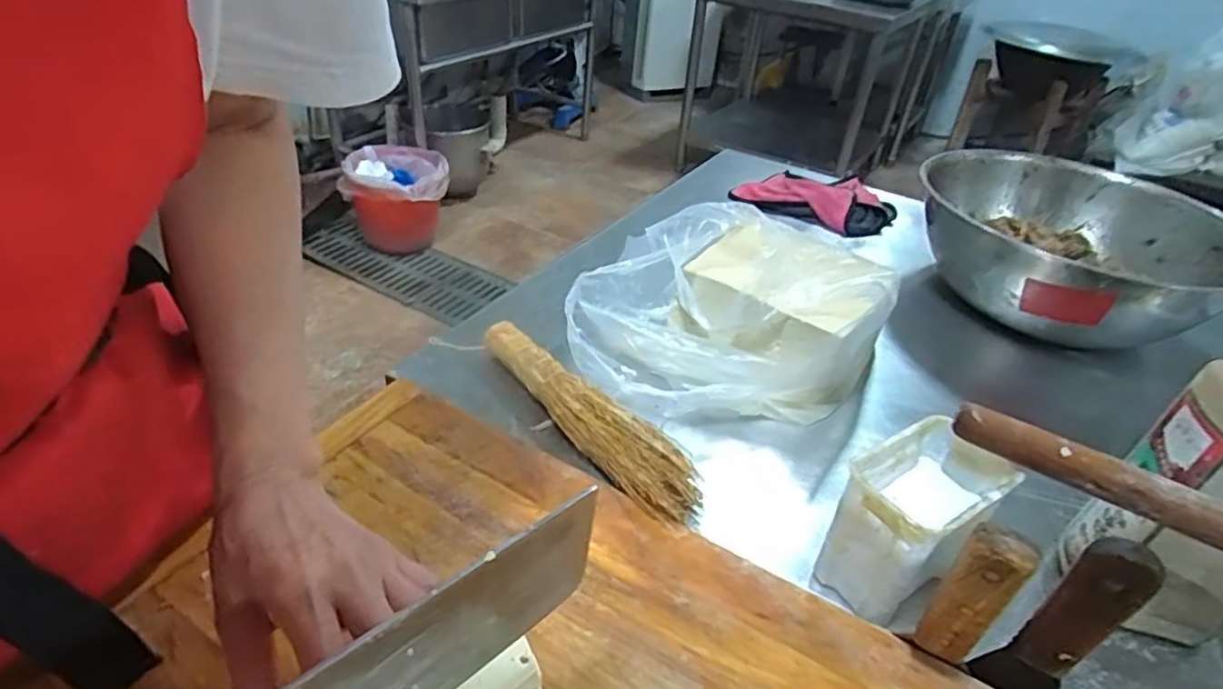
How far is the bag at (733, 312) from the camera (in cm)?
61.9
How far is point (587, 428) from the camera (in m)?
0.521
